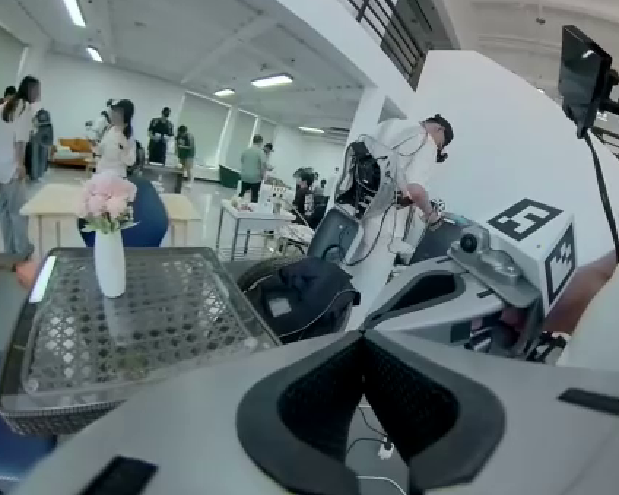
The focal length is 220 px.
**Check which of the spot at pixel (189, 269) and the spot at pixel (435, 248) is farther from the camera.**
the spot at pixel (435, 248)

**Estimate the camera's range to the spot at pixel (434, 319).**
around 0.13 metres

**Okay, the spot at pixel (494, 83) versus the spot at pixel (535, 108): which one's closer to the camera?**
the spot at pixel (535, 108)

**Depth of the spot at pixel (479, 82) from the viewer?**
around 2.02 metres

